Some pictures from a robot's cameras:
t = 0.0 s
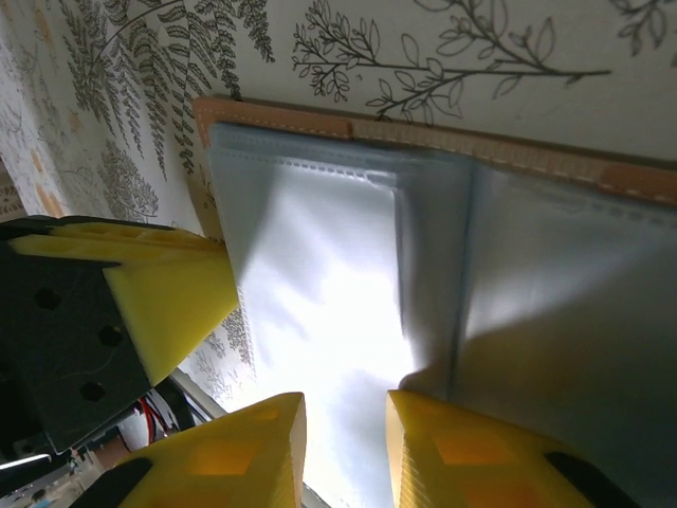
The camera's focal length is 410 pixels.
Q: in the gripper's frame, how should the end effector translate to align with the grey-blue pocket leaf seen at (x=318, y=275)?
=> 7 mm to the left / 24 mm up
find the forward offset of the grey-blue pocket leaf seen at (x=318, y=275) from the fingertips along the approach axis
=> 19 mm
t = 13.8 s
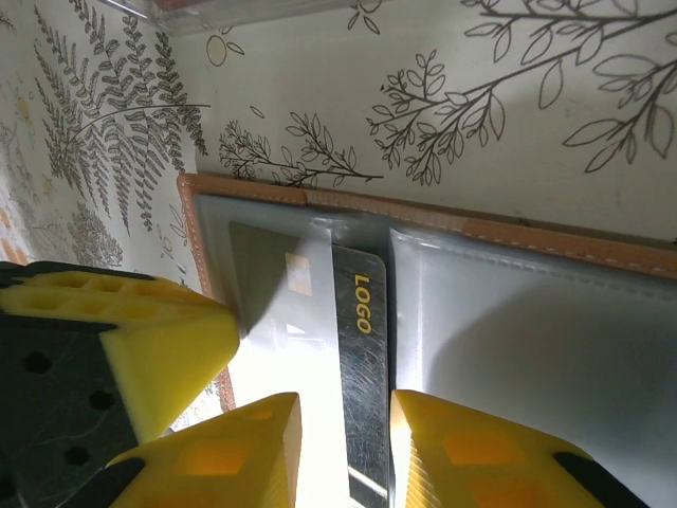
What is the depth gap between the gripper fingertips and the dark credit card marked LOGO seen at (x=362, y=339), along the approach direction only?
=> 19 mm
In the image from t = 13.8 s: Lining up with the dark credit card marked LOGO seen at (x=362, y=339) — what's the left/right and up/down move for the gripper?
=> 4 mm to the right / 6 mm up
